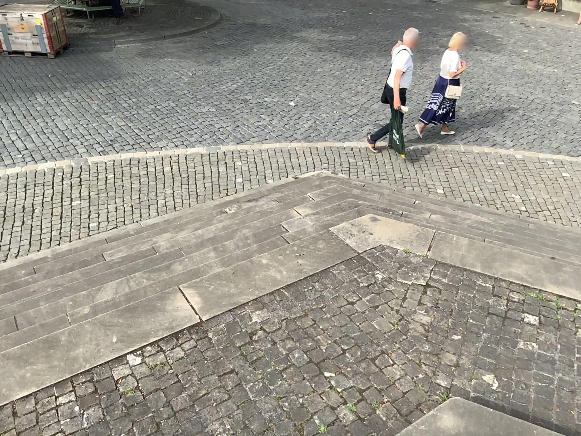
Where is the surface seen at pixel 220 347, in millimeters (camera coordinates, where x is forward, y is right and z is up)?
(2629, -353, -695)

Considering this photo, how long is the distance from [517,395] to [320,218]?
2.16 metres

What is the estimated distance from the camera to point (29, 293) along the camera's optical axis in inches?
145

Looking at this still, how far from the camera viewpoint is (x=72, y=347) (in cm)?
263

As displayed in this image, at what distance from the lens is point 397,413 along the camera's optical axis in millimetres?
2291

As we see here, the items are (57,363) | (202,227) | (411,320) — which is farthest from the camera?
(202,227)

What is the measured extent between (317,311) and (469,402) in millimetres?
937

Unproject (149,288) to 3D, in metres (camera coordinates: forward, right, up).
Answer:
(3.25, -0.90, -0.47)

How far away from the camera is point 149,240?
4715 mm

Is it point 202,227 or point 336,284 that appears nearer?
point 336,284

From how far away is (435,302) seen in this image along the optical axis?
2926 millimetres

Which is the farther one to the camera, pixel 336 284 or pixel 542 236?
pixel 542 236

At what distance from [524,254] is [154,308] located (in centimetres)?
251

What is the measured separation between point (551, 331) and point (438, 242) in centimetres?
94

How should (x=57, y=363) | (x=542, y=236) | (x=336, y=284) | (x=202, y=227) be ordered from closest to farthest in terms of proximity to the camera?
(x=57, y=363) → (x=336, y=284) → (x=542, y=236) → (x=202, y=227)

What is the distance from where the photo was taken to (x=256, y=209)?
4984mm

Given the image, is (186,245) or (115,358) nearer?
(115,358)

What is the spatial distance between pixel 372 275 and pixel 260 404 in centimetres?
119

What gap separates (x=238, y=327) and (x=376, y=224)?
1465 mm

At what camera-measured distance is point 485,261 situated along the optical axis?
3232 mm

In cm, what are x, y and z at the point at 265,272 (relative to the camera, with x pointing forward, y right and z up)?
(315, -13, -35)

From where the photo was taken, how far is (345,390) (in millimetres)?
2396

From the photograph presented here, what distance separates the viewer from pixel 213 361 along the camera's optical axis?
2551 mm
